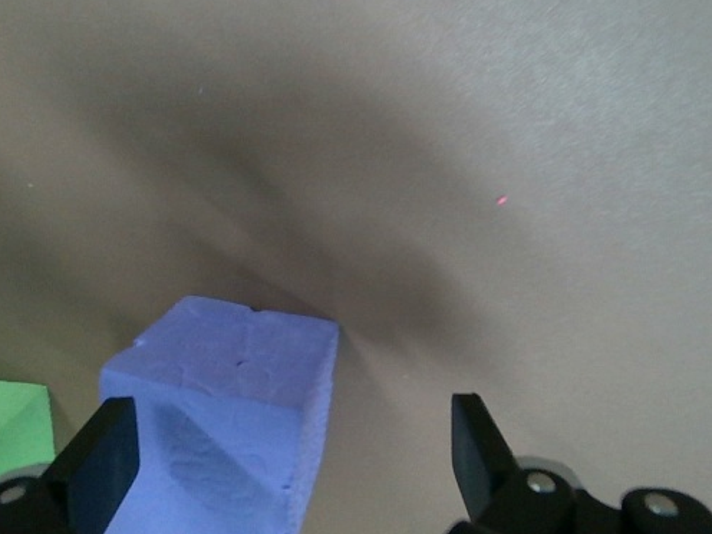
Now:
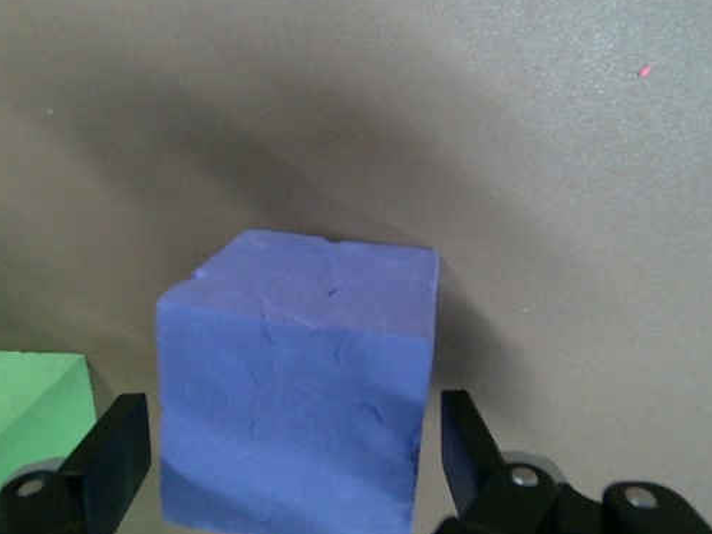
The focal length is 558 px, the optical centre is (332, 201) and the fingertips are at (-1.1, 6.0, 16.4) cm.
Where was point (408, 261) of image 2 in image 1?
[310, 333]
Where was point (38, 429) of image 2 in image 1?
[3, 452]
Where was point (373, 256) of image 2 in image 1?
[284, 326]
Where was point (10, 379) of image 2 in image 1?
out of view
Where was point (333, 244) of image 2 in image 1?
[255, 313]
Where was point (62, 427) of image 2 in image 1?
[24, 450]
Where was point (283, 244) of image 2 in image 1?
[213, 312]
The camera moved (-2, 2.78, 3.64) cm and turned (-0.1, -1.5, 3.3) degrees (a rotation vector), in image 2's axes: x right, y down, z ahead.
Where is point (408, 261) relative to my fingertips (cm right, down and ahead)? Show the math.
Match in image 1: (310, 333)
Lens distortion: small
Without the rotation = (310, 333) rotated by (0.1, 1.5, -3.3) degrees = (332, 333)
Shift in x = 332 - 408 = -76 px
Pixels from centre = 332 - 332 = 0 px
Depth = (focal length × move right - pixels from centre × move ahead) / shift = (558 × (-2) - 0 × 3.64) / (-76) = (-1116 - 0) / (-76) = -1116 / (-76) = 14.7 cm
Right of the camera = (x - centre x) × depth / focal length = (408 - 332) × 14.7 / 558 = 2.0 cm
Down from the camera = (y - centre y) × depth / focal length = (261 - 201) × 14.7 / 558 = 1.6 cm
From the fingertips = (right, down, depth) - fingertips = (2.0, 1.6, 14.7) - (-1.1, 6.0, 16.4) = (3.1, -4.4, -1.7) cm
If I closed now, would that point be between the fingertips? no
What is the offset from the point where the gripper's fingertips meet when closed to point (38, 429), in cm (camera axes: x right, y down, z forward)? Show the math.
Match in image 1: (3, 452)
Lens distortion: small
Without the rotation = (3, 452) rotated by (0.1, 1.5, -3.3) degrees = (37, 465)
Shift in y = 465 - 429 = 36 px
Pixels from centre = 465 - 201 = 264 px
Depth = (focal length × move down - pixels from centre × move ahead) / shift = (558 × 2.78 - 264 × 3.64) / 36 = (1551.24 - 960.96) / 36 = 590.28 / 36 = 16.4 cm
Right of the camera ≈ -8.8 cm
Down from the camera ≈ 6.8 cm
From the fingertips = (right, down, depth) - fingertips = (-8.8, 6.8, 16.4) - (-1.1, 6.0, 16.4) = (-7.7, 0.8, 0.0) cm
If I closed now, would that point be between the fingertips? no
